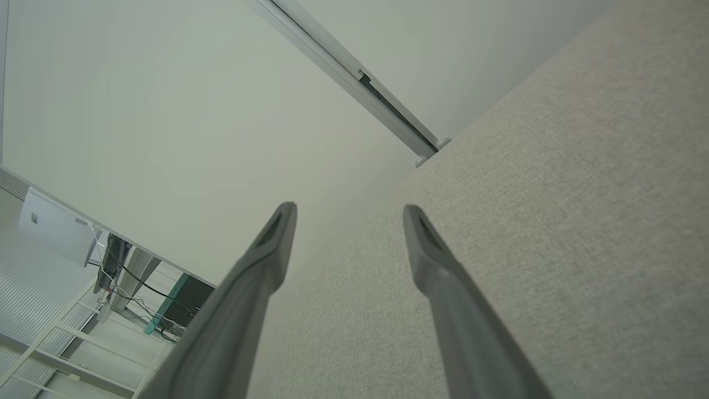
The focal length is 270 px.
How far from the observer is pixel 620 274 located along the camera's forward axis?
0.141m

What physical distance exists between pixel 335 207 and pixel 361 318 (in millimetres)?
552

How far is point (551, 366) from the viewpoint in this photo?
0.464 ft

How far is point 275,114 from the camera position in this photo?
0.675 meters

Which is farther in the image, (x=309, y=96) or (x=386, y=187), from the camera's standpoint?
(x=386, y=187)

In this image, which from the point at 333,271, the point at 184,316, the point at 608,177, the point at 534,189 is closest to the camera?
the point at 608,177

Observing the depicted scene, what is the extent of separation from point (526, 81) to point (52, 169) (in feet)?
4.380

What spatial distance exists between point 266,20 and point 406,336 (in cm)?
63.2

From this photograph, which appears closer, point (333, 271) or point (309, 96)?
point (333, 271)

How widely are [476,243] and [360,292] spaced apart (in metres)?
0.149

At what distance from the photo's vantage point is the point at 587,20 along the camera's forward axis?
0.496 m

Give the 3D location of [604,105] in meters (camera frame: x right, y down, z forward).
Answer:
(0.203, -0.074, 0.212)

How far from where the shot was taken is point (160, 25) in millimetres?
586

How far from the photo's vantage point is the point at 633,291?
0.132 meters

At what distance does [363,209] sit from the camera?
818 mm

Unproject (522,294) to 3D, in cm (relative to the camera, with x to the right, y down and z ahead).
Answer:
(11.1, 6.5, 17.5)

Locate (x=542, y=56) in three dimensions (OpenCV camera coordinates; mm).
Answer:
(386, -286, 541)

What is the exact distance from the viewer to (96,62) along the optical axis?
0.647 meters

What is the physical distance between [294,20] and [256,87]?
0.173m

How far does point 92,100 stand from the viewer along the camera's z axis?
0.704m

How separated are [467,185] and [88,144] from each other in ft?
3.473

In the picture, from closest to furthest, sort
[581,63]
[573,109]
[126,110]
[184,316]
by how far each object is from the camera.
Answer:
[573,109] → [581,63] → [126,110] → [184,316]

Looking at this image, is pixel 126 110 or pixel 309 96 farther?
pixel 126 110
